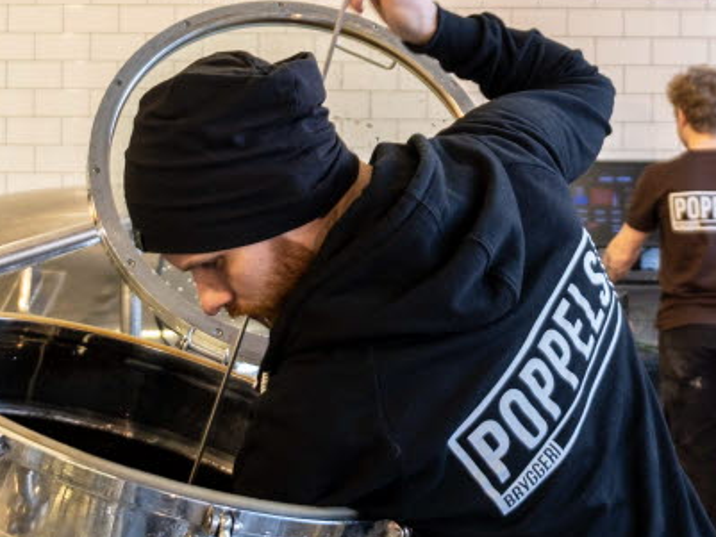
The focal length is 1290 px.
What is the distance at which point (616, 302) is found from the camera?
5.06ft

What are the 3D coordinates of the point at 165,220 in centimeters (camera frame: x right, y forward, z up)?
(-18, 123, 5)

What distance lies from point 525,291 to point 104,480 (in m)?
0.46

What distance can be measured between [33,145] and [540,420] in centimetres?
455

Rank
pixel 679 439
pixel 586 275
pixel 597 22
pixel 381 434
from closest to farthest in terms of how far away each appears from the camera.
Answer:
pixel 381 434
pixel 586 275
pixel 679 439
pixel 597 22

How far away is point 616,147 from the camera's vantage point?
541 cm

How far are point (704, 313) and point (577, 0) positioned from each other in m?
1.79

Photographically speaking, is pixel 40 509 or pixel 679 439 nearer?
pixel 40 509

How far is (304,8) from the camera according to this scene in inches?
86.0

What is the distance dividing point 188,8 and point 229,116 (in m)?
4.42

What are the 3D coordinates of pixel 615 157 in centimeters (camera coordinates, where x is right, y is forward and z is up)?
(109, 541, 47)

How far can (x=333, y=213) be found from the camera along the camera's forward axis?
1.31 m

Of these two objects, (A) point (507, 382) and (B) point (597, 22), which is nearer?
(A) point (507, 382)

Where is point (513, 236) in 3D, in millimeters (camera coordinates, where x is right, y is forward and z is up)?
(157, 1294, 32)

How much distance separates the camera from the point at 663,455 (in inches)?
60.5

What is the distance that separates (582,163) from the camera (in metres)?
1.70

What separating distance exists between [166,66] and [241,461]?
45.5 inches

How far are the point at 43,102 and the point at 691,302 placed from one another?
288cm

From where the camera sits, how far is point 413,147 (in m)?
1.34

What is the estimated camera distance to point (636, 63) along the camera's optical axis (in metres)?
5.39

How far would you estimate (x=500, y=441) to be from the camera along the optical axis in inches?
50.3

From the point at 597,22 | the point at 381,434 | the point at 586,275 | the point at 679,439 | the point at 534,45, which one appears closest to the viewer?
the point at 381,434

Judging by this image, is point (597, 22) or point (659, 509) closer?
point (659, 509)
